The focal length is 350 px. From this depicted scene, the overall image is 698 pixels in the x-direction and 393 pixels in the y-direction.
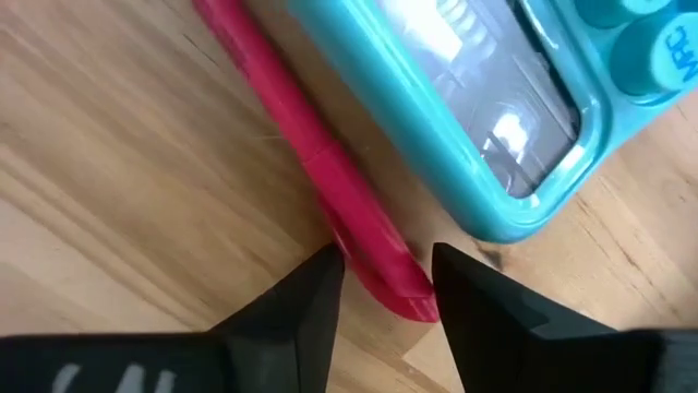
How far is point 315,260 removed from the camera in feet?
0.294

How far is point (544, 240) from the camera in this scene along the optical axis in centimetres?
12.1

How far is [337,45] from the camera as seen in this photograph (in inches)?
2.51

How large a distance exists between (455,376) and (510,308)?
0.272ft

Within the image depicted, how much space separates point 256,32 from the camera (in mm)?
88

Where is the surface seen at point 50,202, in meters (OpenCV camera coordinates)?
(-0.085, 0.002, 0.096)

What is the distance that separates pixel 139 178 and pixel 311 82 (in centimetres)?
5.5

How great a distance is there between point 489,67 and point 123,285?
0.118m

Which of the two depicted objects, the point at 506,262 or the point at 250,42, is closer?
the point at 250,42

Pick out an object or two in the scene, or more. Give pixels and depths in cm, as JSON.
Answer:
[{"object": "red pen", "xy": [316, 164], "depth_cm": 9.4}]

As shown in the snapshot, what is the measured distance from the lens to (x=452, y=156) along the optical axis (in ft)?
0.235

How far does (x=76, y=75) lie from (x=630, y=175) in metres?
0.169

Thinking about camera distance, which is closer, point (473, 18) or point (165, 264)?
point (473, 18)

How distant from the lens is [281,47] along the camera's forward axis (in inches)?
3.67

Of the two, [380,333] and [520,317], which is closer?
[520,317]

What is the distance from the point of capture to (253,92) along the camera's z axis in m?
0.096

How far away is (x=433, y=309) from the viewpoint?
107mm

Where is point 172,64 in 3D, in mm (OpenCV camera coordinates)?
(-48, -34, 91)
